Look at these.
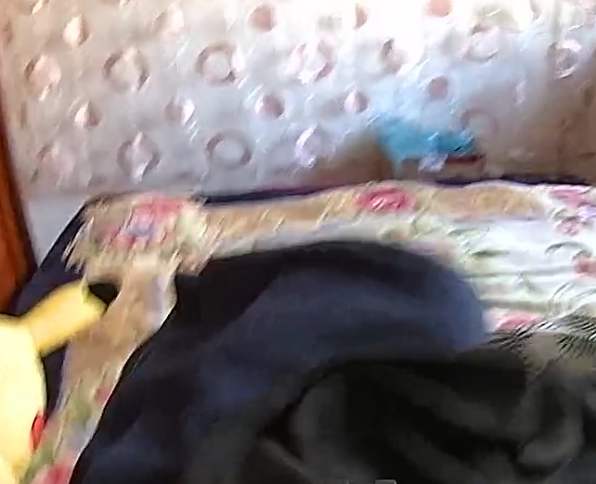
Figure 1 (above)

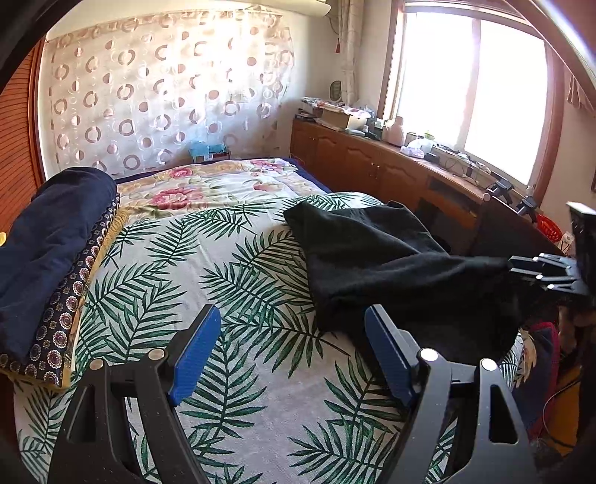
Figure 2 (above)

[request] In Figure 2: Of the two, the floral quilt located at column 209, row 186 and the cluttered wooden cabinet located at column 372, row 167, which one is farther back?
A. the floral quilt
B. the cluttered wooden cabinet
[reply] B. the cluttered wooden cabinet
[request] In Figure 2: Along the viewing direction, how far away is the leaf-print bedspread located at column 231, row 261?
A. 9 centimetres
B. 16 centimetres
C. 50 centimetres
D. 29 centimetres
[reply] D. 29 centimetres
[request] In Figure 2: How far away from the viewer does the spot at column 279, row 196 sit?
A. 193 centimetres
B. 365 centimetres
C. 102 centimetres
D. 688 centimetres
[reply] C. 102 centimetres
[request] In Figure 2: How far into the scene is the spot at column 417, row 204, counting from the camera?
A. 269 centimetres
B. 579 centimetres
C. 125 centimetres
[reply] C. 125 centimetres
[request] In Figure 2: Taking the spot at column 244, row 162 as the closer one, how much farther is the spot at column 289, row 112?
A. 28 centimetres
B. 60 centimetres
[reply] B. 60 centimetres
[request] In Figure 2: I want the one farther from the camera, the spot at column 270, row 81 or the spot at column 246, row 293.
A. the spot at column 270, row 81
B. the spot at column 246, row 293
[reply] A. the spot at column 270, row 81
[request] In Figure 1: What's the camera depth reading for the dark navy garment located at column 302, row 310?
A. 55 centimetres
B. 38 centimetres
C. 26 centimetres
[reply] C. 26 centimetres
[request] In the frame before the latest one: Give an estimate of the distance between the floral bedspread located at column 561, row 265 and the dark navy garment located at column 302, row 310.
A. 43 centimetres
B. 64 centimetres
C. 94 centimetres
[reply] C. 94 centimetres
